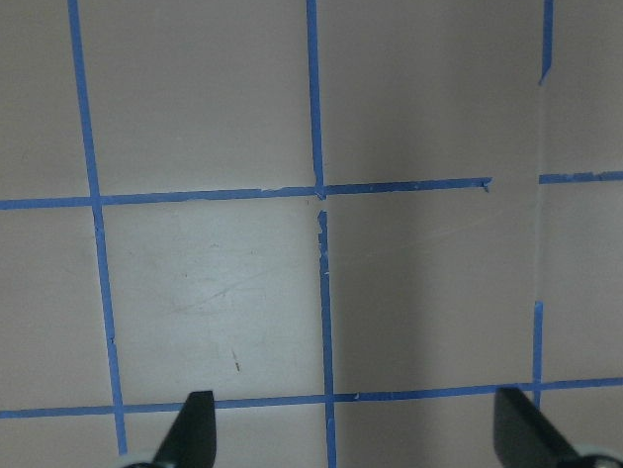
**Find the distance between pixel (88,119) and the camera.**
about 47.7 cm

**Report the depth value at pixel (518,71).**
about 47.6 cm

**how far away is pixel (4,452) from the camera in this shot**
about 52.9 cm

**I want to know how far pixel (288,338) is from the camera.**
about 51.5 cm

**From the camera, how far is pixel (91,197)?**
about 48.8 cm

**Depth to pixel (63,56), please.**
about 46.7 cm

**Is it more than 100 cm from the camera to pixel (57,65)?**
no

